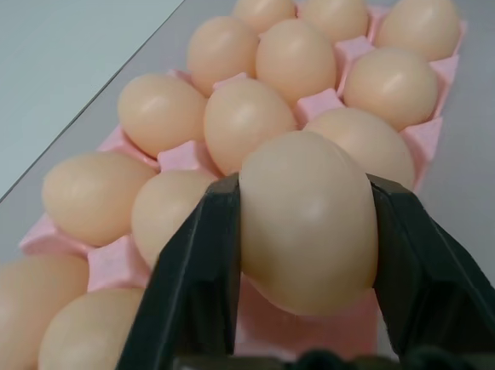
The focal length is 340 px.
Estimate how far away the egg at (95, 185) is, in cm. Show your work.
Real size ≈ 3.5 cm
Endpoints: (73, 236), (110, 152)
Apparent size = √((110 − 73)² + (236 − 152)²) = 92 px
Distance from the camera = focal length × real size / apparent size = 340 × 3.5 / 92 = 12.9 cm
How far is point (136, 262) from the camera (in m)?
0.117
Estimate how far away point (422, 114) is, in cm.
13.1
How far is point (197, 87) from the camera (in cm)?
17.5
